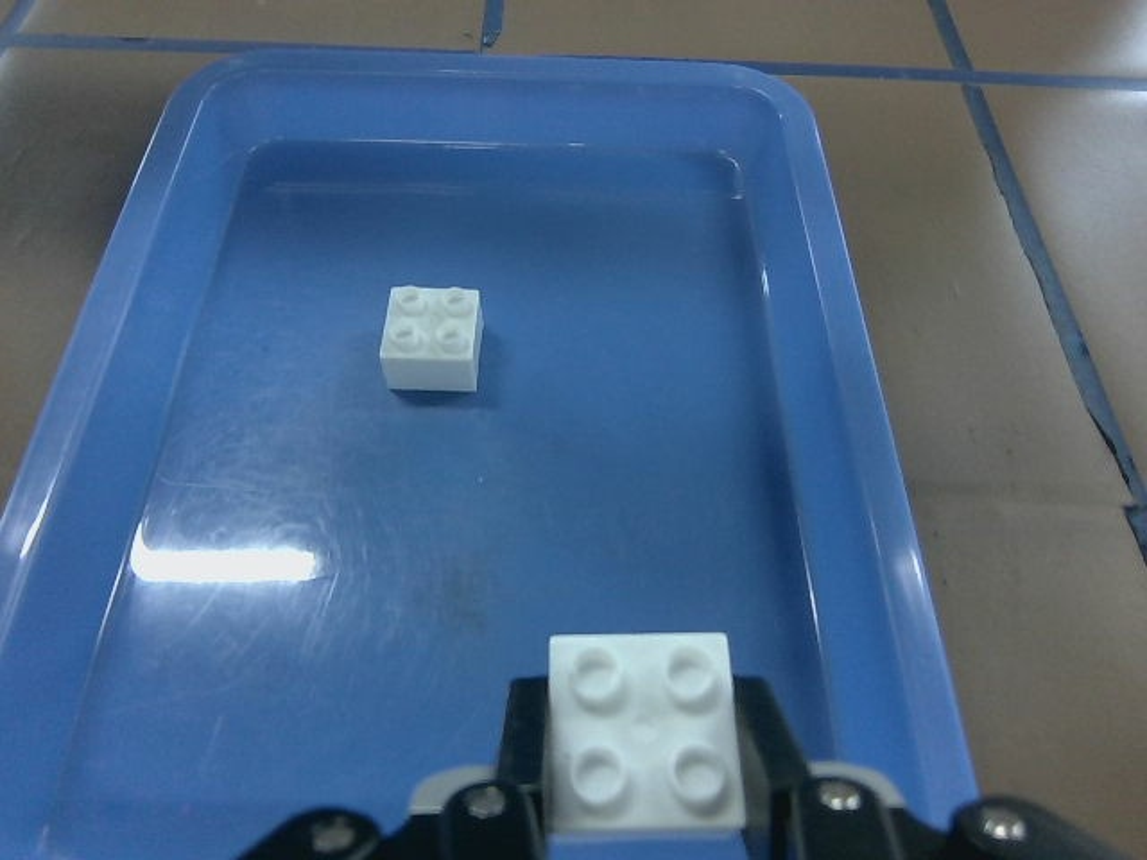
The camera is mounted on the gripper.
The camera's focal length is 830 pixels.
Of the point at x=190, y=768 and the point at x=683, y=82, the point at x=683, y=82 is higher.
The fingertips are 3 inches off the table.
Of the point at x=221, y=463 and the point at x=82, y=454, the point at x=221, y=463 is lower.
